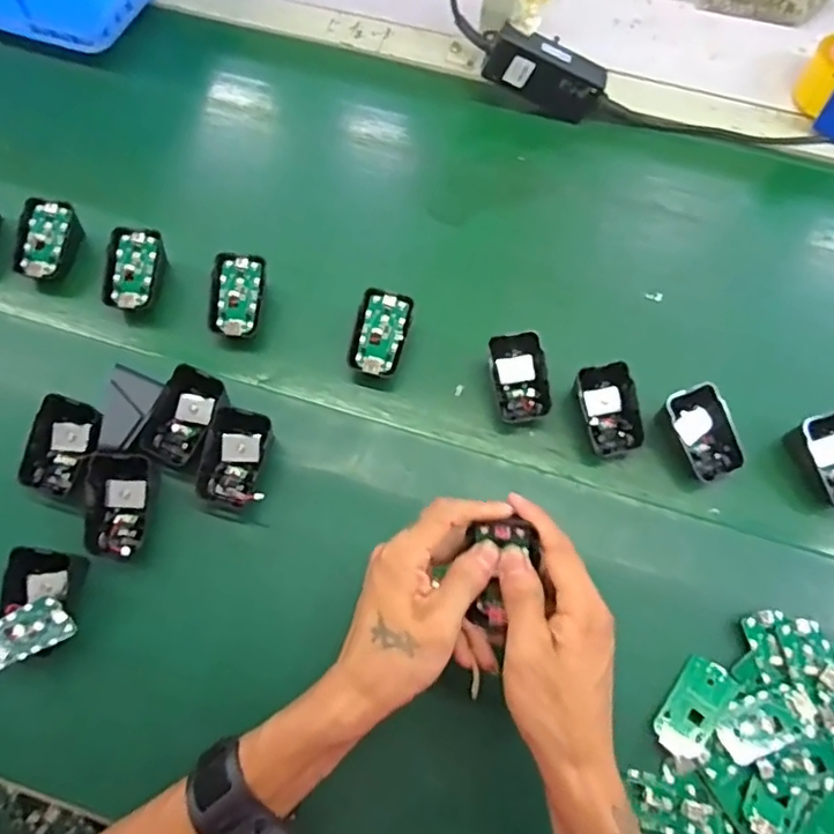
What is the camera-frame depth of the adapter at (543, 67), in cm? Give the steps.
Edges: (492, 45), (597, 103)
Real span parallel to the image plane ≈ 11.8 cm
Apparent span = √((597 - 492)² + (103 - 45)²) = 120 px
Focal length ≈ 650 px
Distance from the camera = focal length · real span / apparent span = 650 · 11.8 / 120 = 63.9 cm
